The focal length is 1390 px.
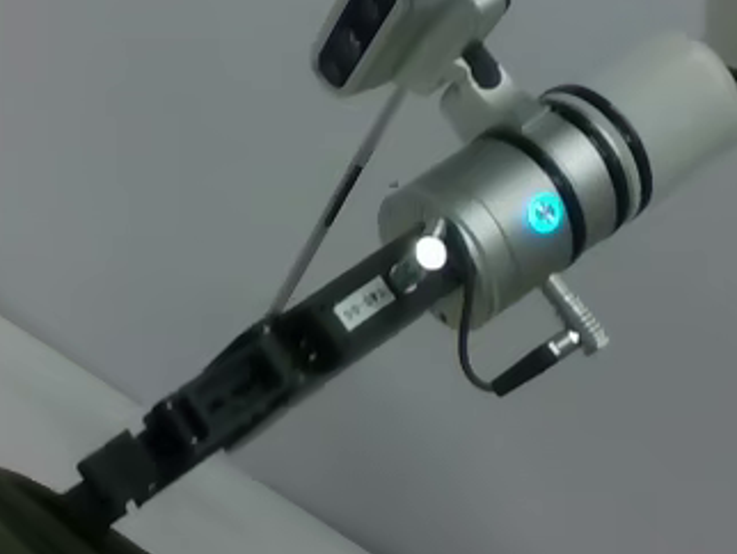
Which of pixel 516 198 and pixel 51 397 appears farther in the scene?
pixel 51 397

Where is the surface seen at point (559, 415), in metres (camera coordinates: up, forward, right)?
(-0.081, 0.836, 0.111)

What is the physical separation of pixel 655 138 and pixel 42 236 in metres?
0.471

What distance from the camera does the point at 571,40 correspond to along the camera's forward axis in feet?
2.736

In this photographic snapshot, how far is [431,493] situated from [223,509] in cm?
14.0

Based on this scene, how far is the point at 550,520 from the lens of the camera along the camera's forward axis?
837 mm

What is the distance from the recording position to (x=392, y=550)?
2.800 ft

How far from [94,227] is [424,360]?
0.229 metres

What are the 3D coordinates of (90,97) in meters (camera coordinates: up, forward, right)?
(0.117, 0.890, -0.180)

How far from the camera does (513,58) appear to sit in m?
0.840

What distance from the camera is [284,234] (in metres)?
0.867

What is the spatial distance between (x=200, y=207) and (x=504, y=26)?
0.715ft

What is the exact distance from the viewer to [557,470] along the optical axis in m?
0.836

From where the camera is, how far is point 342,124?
859 mm

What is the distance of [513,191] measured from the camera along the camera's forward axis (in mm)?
538

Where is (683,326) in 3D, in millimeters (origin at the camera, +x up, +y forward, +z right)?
(-28, 819, 178)

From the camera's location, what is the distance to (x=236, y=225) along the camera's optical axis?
2.863ft

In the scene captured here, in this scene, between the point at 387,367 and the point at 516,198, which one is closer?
the point at 516,198

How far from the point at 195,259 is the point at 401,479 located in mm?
187

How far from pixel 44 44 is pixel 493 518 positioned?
413 millimetres
